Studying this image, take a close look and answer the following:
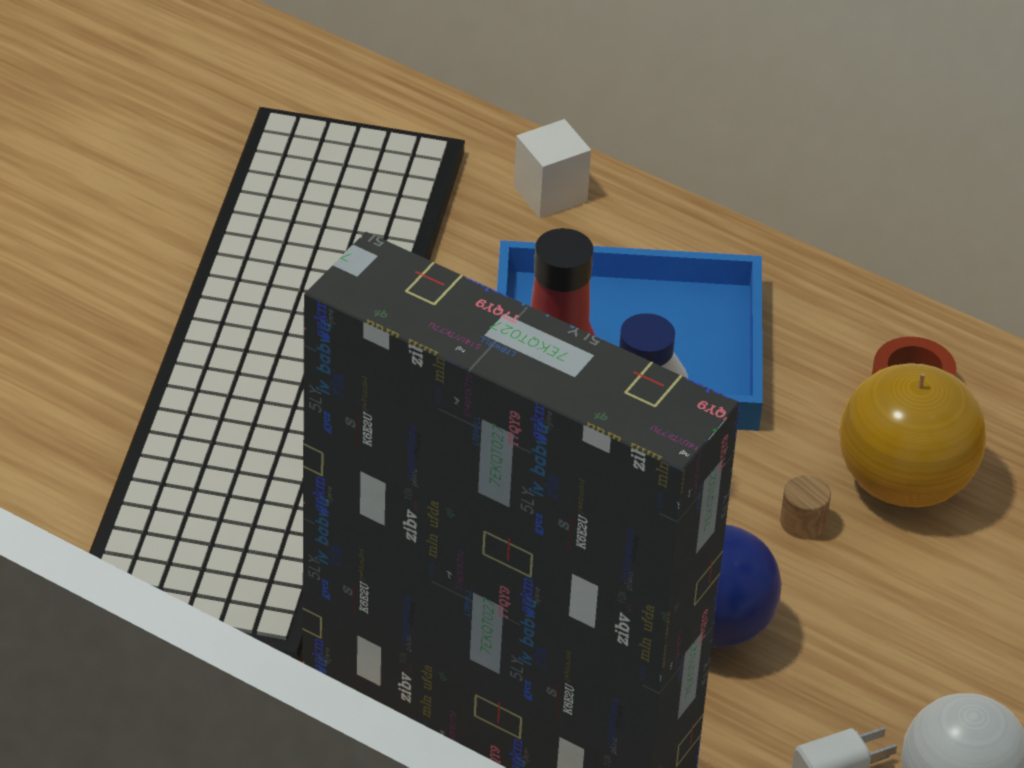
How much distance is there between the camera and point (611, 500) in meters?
1.802

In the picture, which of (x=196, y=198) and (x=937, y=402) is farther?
(x=196, y=198)

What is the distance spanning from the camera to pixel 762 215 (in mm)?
2672

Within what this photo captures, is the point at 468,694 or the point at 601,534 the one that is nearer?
the point at 601,534

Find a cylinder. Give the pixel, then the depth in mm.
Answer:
(805, 507), 2117 mm

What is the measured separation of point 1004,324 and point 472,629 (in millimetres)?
787

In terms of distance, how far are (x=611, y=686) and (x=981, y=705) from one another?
0.682 feet

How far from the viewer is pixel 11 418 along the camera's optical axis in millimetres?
2176

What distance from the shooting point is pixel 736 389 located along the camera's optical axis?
7.259 ft

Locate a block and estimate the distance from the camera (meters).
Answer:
(552, 168), 2.291 meters

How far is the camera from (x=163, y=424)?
2.154 m

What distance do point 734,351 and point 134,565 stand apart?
38.9 cm

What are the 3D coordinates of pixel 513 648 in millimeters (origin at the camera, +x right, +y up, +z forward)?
(1, -133, 1915)

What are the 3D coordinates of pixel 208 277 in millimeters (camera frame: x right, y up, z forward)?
(-179, 63, 2241)

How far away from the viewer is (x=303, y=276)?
2.245 meters

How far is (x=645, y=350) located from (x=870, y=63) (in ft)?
1.727

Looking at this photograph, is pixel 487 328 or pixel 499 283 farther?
pixel 499 283

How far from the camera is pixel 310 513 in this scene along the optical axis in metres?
1.940

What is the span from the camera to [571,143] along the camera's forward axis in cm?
230.2
